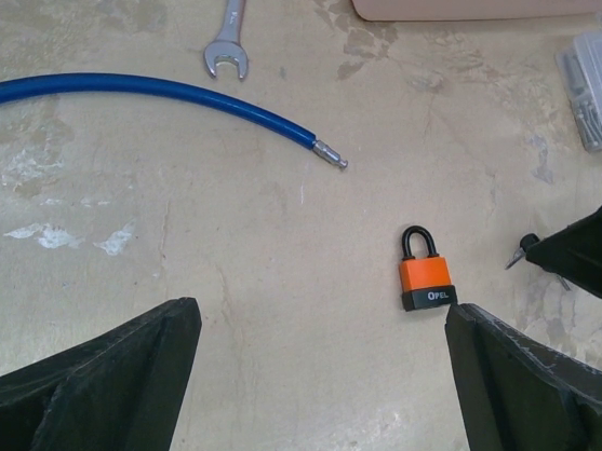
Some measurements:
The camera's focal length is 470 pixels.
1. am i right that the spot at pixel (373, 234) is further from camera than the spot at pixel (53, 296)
yes
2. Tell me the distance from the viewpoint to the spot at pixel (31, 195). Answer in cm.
31.5 cm
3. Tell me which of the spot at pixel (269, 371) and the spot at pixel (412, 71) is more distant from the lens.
the spot at pixel (412, 71)
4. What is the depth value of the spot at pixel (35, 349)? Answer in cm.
29.6 cm
